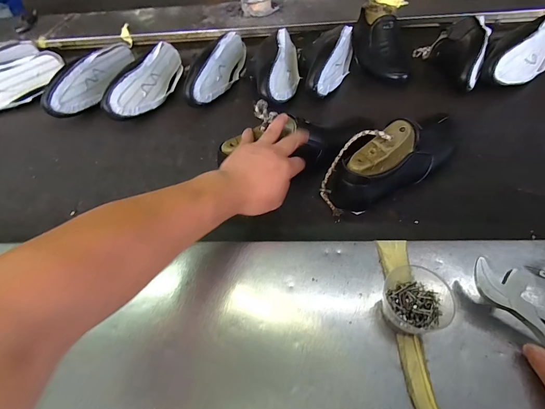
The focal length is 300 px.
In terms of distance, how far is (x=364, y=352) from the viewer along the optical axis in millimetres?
299

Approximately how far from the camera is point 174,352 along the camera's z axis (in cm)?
31.9

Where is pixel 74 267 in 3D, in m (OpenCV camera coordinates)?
(-0.140, 0.045, 0.213)

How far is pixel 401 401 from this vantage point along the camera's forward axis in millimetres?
274

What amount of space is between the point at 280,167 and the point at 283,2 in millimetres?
824

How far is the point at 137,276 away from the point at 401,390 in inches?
10.29

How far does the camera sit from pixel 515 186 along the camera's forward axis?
0.465 meters

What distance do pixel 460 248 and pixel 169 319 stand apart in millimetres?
353

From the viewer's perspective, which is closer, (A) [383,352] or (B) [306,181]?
(A) [383,352]

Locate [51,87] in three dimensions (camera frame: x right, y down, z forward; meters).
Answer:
(-0.448, -0.237, 0.610)

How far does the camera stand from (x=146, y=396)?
296 mm

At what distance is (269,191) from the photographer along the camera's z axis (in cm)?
35.9

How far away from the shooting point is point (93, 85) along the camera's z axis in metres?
0.668

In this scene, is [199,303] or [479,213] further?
[479,213]

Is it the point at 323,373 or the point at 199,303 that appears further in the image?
the point at 199,303

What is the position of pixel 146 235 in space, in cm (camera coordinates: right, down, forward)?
(-11.0, 2.7, 26.4)

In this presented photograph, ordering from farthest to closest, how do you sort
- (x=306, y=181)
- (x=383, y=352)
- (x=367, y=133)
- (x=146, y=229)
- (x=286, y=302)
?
1. (x=306, y=181)
2. (x=367, y=133)
3. (x=286, y=302)
4. (x=383, y=352)
5. (x=146, y=229)

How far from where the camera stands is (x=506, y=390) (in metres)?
0.276

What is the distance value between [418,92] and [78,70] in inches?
28.52

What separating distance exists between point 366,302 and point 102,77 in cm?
72.1

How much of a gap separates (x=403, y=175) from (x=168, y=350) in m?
0.382

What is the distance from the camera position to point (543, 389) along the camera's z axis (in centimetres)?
26.8

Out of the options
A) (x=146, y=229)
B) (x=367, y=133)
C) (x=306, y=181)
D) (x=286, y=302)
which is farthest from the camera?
(x=306, y=181)
